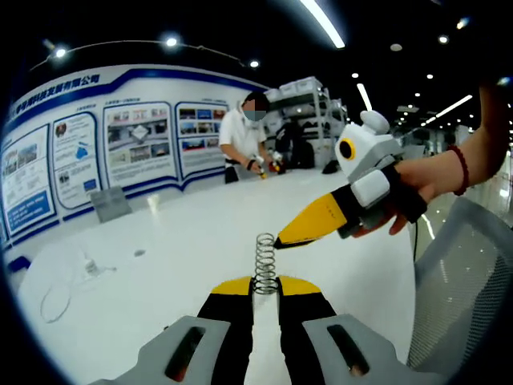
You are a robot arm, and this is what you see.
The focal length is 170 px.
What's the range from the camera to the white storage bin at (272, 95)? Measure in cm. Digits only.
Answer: 237.8
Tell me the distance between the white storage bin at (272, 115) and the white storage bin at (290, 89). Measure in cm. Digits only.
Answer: 78.2
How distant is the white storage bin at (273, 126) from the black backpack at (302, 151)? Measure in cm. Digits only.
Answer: 67.8
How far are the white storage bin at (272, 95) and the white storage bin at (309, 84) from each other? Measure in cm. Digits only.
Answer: 67.5
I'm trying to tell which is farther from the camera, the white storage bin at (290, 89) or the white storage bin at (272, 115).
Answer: white storage bin at (272, 115)
